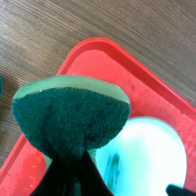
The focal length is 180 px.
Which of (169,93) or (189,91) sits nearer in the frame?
(169,93)

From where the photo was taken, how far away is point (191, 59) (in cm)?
32.2

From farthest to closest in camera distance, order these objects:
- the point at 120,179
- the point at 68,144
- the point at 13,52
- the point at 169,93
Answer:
the point at 169,93, the point at 120,179, the point at 13,52, the point at 68,144

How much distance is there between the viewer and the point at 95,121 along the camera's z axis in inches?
3.31

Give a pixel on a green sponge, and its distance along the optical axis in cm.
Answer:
(71, 116), 8.0 cm

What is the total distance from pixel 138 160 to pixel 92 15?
0.222 m

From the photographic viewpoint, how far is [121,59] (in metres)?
0.256

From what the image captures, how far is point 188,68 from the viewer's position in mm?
322

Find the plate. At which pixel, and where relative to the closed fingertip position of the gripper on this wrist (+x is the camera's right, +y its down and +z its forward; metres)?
[149,158], offset (0.094, 0.061, 0.194)

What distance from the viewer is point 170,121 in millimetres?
322

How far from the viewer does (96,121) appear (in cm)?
8.4

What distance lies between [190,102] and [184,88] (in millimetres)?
30

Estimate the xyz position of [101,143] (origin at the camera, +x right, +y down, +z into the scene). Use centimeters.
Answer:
(0.1, 2.3, 9.0)

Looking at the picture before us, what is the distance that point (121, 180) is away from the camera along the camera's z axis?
27.4 centimetres

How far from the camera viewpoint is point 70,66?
23.1 cm

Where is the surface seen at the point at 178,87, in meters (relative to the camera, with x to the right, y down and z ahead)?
(0.135, -0.018, 0.320)

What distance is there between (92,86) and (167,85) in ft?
0.767

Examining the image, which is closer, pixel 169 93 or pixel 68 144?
pixel 68 144

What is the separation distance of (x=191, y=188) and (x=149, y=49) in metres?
0.291
